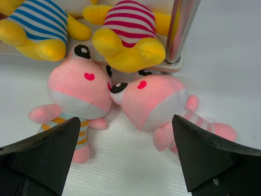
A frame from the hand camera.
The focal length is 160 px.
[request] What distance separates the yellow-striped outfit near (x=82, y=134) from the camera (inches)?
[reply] 10.9
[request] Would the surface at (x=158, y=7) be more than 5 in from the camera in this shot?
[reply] yes
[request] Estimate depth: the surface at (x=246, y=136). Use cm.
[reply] 28.5
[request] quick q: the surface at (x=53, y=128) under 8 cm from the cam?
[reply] no
